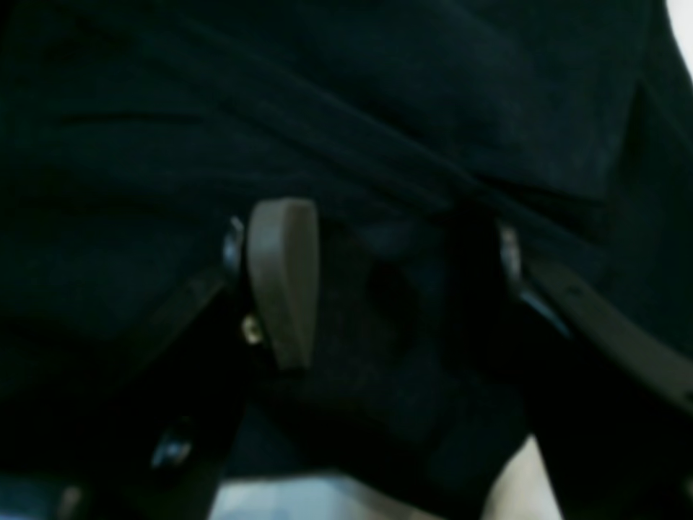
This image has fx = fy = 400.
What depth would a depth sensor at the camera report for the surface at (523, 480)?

Roughly 0.105 m

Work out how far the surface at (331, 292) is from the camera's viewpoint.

Roughly 0.110 m

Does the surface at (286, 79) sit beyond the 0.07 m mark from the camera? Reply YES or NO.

YES

